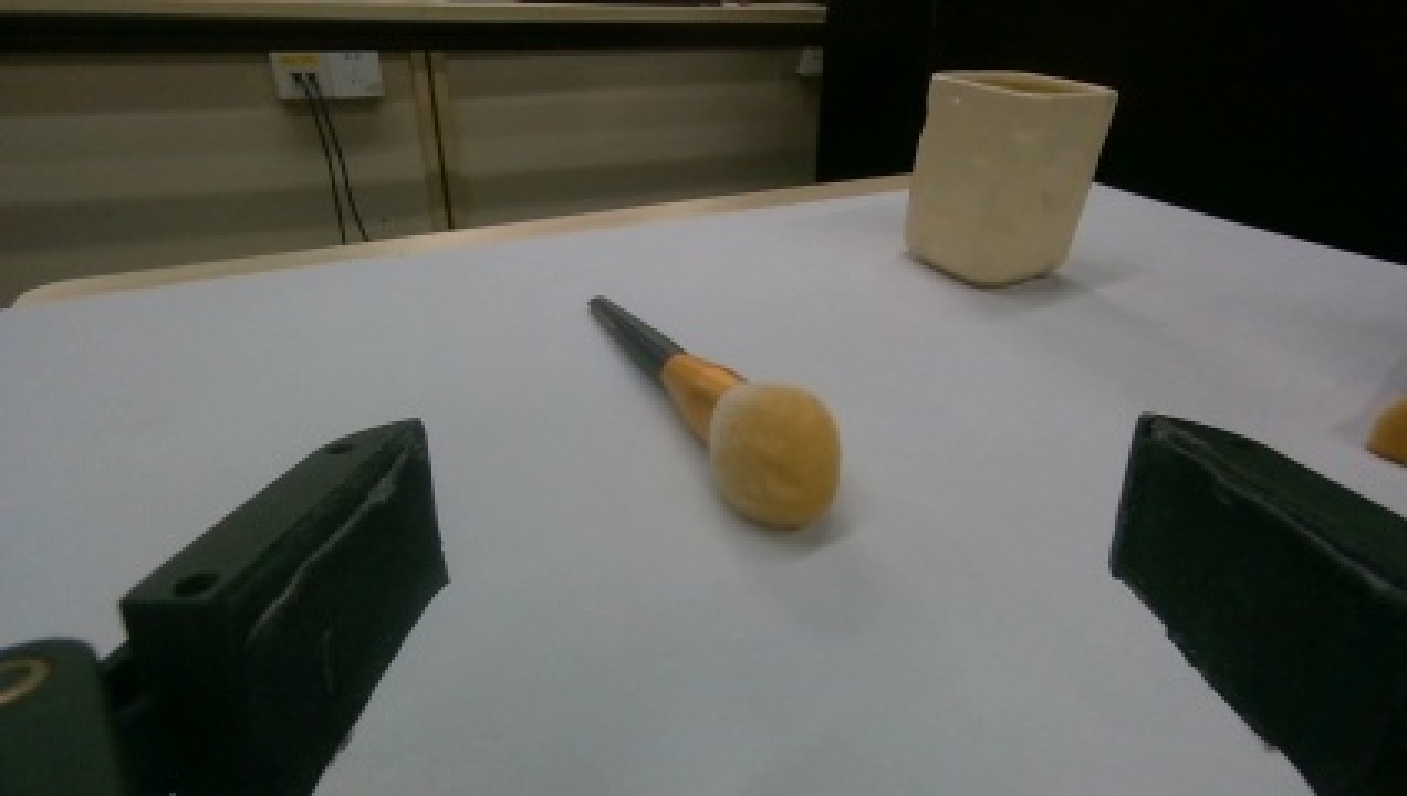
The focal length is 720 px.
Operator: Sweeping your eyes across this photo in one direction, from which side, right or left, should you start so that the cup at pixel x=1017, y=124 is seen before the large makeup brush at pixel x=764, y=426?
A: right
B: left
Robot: A: right
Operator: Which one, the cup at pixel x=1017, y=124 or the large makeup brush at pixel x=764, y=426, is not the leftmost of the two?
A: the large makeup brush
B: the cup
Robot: B: the cup
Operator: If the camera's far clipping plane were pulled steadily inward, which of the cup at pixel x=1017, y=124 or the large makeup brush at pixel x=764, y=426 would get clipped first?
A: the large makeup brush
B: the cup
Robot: B: the cup
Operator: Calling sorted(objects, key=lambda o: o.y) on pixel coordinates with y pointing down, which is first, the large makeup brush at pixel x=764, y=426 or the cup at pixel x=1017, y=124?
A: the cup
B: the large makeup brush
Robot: A: the cup
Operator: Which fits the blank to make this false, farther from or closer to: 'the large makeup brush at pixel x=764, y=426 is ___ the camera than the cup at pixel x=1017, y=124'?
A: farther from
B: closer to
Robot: A: farther from
